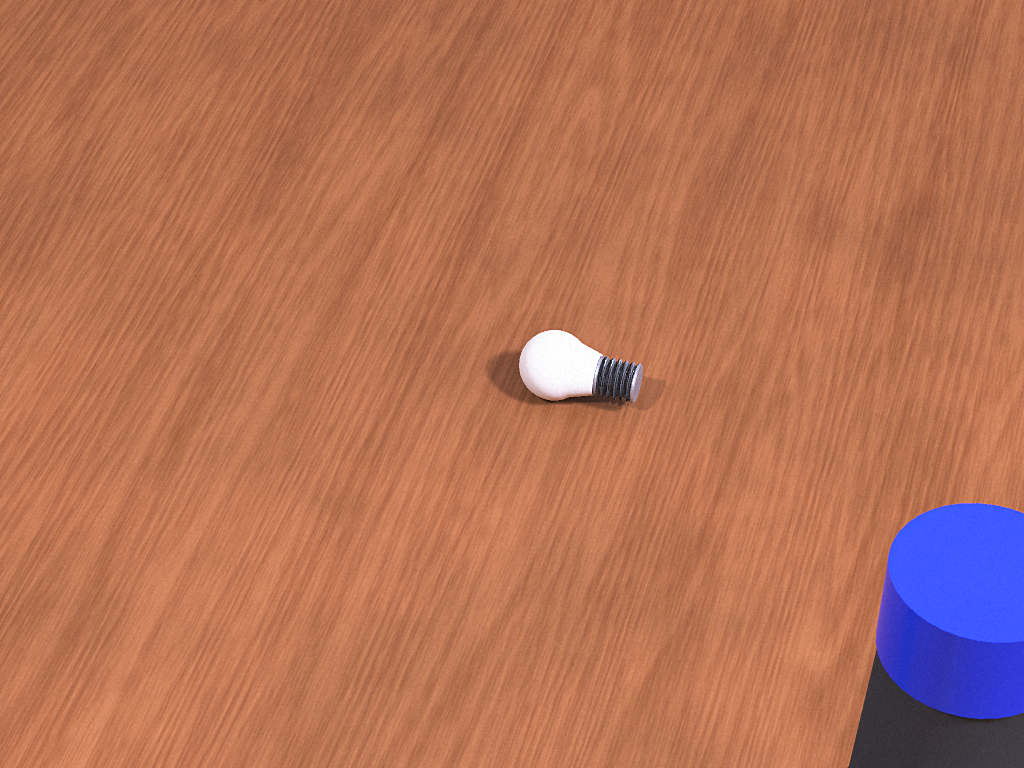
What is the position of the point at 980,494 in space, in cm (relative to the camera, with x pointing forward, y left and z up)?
(77.2, -13.1, -3.1)

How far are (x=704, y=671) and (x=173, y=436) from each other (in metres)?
0.170

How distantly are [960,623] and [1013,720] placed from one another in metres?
0.022

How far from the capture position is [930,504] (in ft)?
2.522

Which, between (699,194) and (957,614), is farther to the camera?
(699,194)

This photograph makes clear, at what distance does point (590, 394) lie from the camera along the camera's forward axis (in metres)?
0.789

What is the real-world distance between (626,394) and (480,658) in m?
0.103

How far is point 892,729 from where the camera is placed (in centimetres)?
43.5

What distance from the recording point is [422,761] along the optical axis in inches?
27.32

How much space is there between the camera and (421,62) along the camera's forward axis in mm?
923

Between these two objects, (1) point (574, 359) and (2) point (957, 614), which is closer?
(2) point (957, 614)

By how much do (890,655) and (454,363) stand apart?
0.391 meters

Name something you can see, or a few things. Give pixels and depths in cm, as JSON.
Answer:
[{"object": "bulb", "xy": [575, 370], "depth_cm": 78.4}]

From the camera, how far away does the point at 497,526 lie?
0.758 meters

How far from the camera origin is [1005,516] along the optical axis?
17.03 inches

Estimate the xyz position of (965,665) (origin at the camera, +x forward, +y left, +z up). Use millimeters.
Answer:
(416, -68, -42)

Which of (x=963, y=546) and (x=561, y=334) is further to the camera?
(x=561, y=334)

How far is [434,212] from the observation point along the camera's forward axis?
0.862 meters
